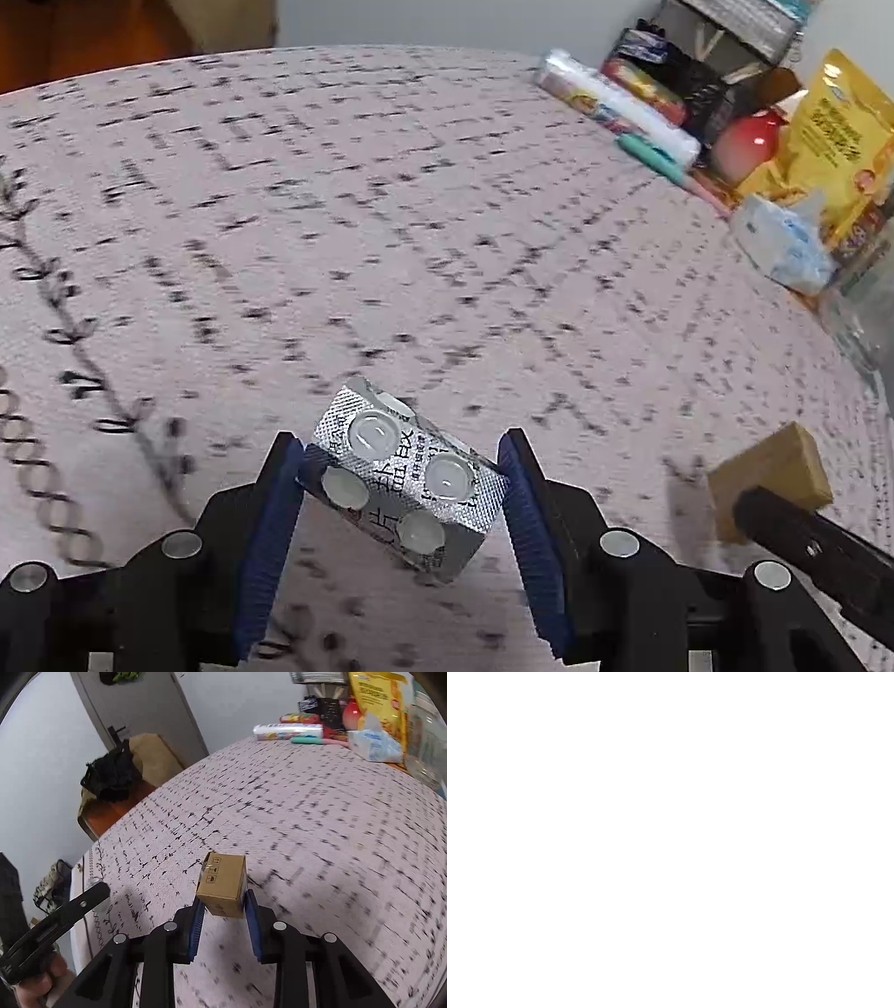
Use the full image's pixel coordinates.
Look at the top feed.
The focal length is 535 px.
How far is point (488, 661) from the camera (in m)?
0.136
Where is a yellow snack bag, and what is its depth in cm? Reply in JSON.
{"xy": [833, 145], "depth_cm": 51.4}
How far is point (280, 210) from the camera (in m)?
0.234
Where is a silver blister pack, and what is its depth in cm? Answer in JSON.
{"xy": [409, 493], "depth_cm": 10.2}
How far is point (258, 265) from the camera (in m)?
0.208
